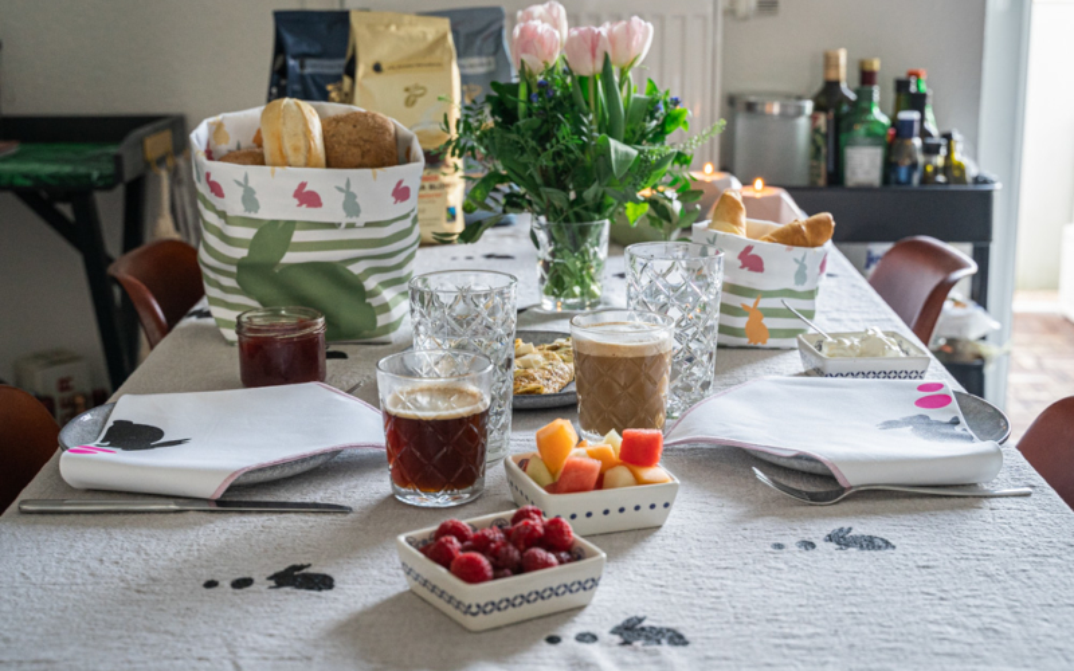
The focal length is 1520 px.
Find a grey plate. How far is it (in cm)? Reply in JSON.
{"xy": [258, 475], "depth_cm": 106.5}
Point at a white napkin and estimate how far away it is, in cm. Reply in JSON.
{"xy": [847, 428], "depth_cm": 110.0}
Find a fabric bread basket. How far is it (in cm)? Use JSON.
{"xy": [306, 231], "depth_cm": 137.1}
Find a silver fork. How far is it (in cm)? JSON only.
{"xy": [890, 487], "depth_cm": 104.6}
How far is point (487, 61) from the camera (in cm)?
199.6
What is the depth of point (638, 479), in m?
1.00
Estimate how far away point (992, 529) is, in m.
1.00
